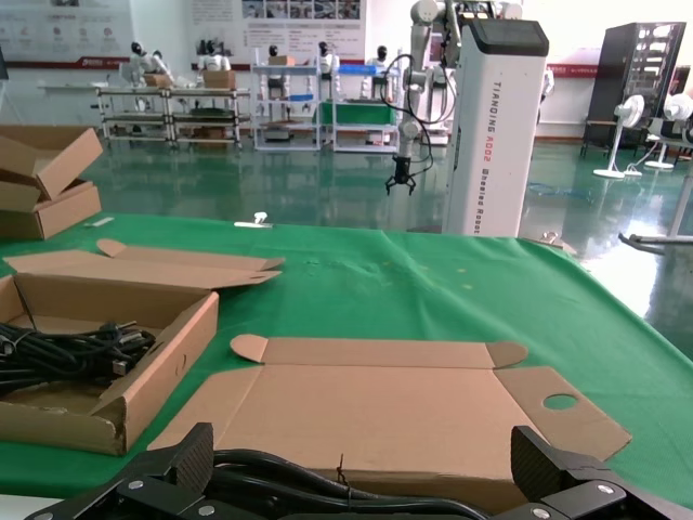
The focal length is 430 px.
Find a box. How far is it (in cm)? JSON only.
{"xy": [419, 416], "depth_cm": 34.3}
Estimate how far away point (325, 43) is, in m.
4.227
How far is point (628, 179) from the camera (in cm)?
381.5
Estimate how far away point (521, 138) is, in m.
1.514
